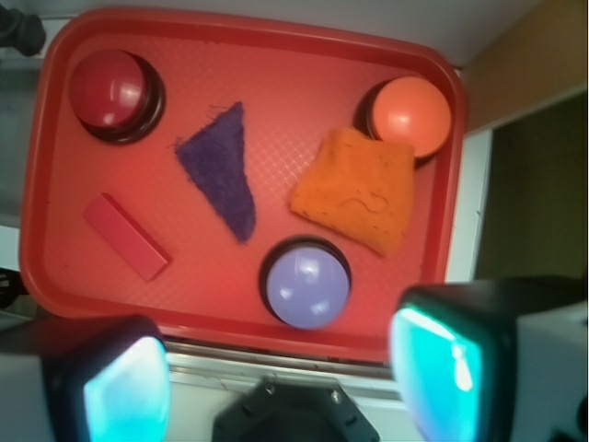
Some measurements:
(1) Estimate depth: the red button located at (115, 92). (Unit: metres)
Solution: 0.261 m
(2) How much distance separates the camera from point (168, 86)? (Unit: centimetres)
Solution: 29.5 cm
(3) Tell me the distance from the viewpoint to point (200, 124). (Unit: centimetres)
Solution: 29.7 cm
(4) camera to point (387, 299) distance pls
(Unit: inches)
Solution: 11.8 in
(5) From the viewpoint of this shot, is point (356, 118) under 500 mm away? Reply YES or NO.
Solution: YES
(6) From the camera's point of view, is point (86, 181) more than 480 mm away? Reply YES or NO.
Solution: NO
